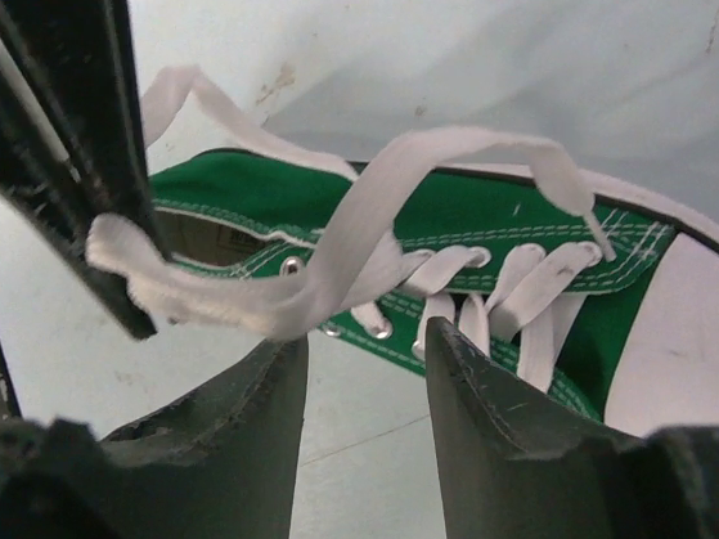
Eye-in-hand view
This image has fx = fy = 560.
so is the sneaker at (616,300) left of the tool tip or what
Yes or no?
no
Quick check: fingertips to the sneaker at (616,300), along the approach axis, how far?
1.7 cm
